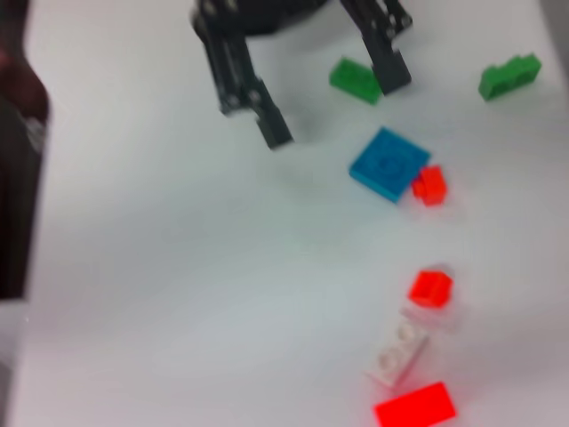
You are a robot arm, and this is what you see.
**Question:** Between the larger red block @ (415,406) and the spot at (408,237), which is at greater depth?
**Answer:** The spot at (408,237).

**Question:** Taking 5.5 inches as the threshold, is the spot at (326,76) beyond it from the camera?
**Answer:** Yes.

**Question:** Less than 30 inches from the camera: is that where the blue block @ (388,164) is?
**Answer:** Yes.

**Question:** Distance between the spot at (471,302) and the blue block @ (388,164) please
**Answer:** Approximately 3.2 inches.

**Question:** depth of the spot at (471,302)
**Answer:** Approximately 10.3 inches.

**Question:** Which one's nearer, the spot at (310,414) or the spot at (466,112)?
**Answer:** The spot at (310,414).

